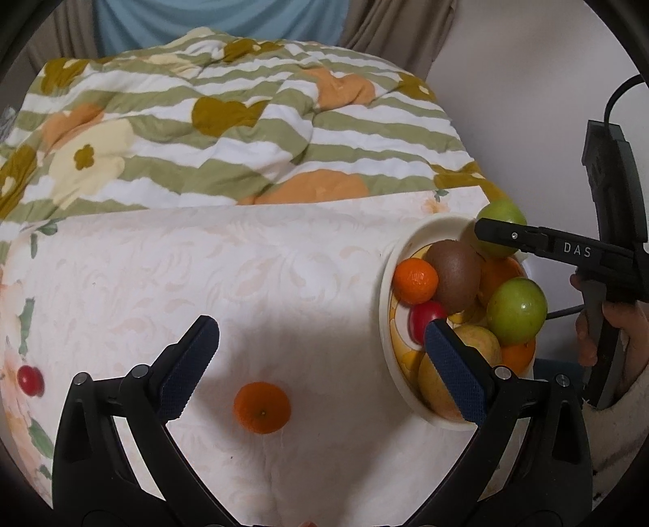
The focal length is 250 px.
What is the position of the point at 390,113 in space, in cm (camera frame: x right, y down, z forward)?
(19.5, -39.4, 63.3)

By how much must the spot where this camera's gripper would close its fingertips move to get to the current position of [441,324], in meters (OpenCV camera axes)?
(0.053, -0.001, -0.032)

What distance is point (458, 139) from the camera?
64.7 centimetres

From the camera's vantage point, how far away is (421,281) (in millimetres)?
170

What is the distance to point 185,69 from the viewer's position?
55.3cm

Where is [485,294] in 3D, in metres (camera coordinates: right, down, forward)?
(0.150, 0.042, 0.193)

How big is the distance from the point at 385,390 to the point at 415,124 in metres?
0.688

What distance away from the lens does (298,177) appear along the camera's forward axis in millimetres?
447

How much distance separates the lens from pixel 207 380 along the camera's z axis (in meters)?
0.149

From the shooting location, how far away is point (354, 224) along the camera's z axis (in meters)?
0.232

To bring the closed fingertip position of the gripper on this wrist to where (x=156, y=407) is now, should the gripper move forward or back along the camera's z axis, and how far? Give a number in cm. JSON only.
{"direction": "back", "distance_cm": 7.9}

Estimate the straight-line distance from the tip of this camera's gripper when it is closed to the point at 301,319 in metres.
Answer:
0.058

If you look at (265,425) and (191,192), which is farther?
(191,192)

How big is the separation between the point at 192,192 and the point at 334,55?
81.7cm

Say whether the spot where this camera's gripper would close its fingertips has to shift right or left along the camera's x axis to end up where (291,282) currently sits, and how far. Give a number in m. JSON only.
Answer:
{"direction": "left", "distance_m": 0.024}

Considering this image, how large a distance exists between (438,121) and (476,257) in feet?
2.179

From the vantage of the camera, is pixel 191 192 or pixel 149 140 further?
pixel 149 140

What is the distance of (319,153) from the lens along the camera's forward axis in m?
0.519

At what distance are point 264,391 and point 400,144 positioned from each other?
619 millimetres

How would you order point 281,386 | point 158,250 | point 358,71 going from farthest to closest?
point 358,71 > point 158,250 > point 281,386

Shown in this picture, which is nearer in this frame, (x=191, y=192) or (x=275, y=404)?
(x=275, y=404)

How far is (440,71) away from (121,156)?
125.3 cm

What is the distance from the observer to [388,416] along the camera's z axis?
0.162 meters

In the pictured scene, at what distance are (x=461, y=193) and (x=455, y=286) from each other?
6.15 inches

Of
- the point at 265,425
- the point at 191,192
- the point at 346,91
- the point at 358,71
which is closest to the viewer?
the point at 265,425

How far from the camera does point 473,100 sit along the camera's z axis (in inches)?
28.23

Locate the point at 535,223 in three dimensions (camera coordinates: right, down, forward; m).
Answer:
(0.649, -0.077, 0.556)
